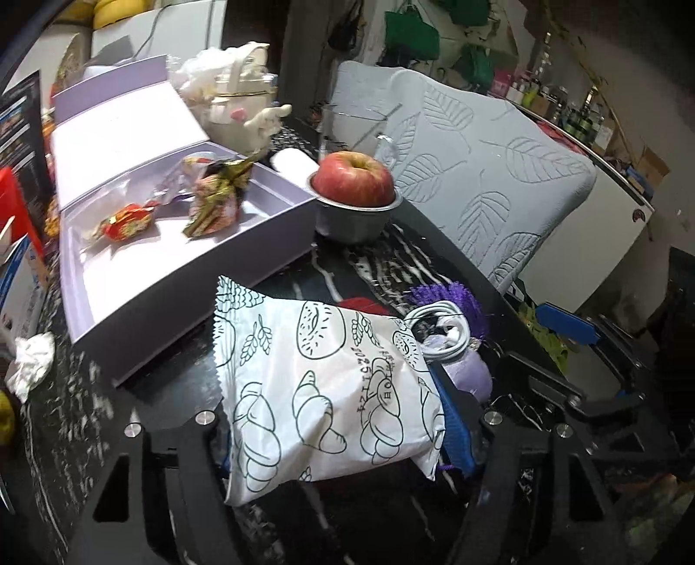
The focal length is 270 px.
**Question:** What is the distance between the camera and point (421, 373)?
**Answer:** Point (421, 373) sits about 9.7 cm away.

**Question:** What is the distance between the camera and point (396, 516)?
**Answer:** Point (396, 516) sits about 12.0 cm away.

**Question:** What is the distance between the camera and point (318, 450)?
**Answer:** Point (318, 450) sits about 6.9 cm away.

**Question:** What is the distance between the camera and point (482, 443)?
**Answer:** Point (482, 443) sits about 6.5 cm away.

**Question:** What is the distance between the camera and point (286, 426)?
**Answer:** Point (286, 426) sits about 6.6 cm away.

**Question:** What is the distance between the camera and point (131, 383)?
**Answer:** Point (131, 383) sits about 13.8 cm away.

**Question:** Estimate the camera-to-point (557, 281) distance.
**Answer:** It's roughly 120.2 cm from the lens.

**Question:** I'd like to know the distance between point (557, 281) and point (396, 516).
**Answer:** Close to 163.6 cm.

